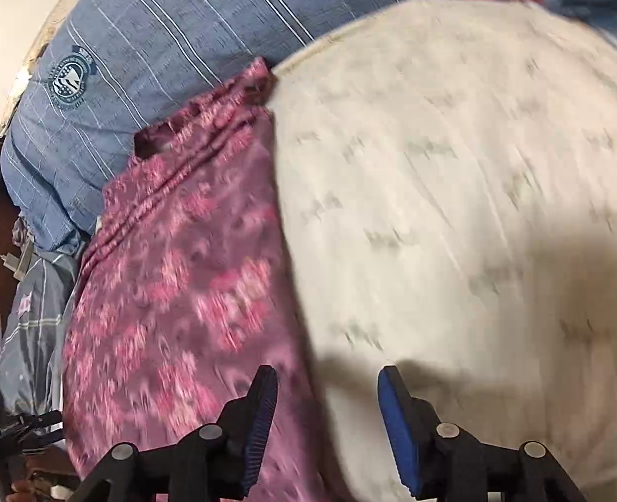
- the depth at the spot at pixel <409, 115> in mm? A rough figure will do.
= 179
- Who's closer to the camera, the spot at pixel <536, 410> or the spot at pixel <430, 48>?
= spot at pixel <536, 410>
- Tell me the distance between the camera and the spot at pixel <414, 362>. Report lengths in mm. A rough figure will do.
= 109
- What is the distance between the spot at pixel <125, 75> and the spot at pixel <536, 410>, measured point to point in mm? A rough figure will do.
= 662
